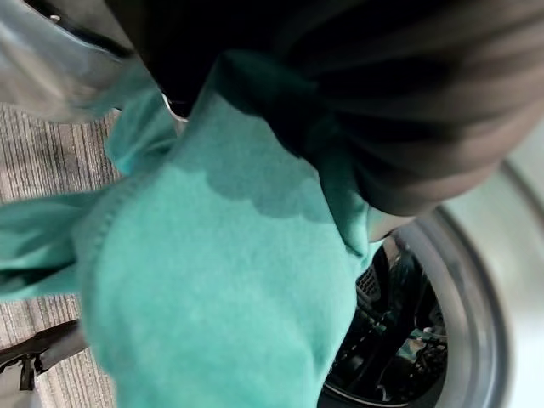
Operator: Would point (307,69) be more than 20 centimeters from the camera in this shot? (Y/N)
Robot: N
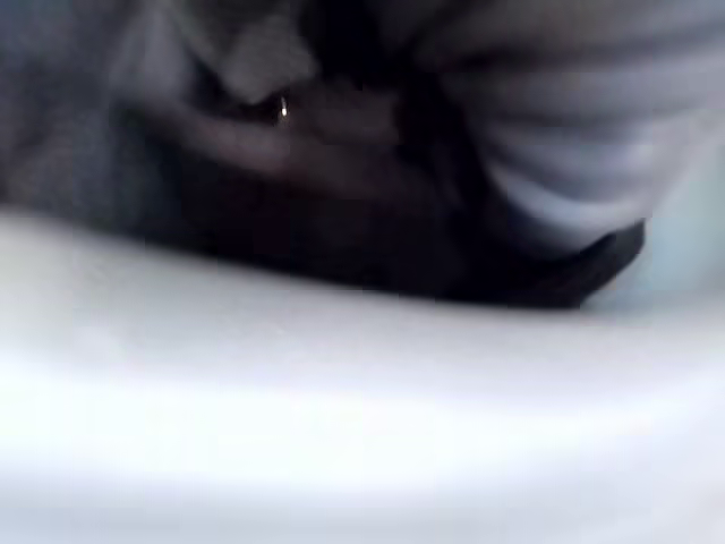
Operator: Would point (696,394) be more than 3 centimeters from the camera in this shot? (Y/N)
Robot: Y
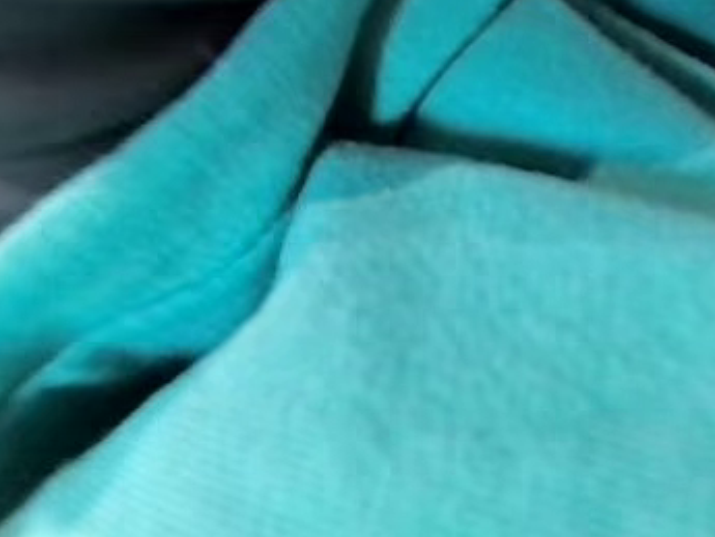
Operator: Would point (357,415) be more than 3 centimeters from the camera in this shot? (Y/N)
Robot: Y
